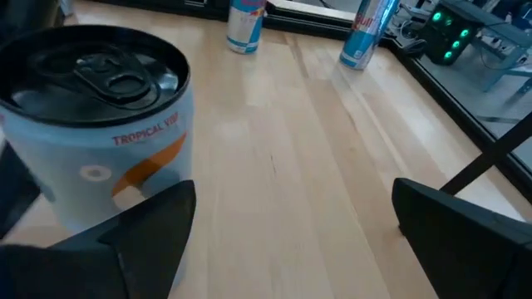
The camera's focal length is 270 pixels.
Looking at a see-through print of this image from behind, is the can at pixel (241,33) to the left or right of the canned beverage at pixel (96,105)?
left
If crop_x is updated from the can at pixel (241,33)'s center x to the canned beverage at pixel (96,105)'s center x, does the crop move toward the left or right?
left
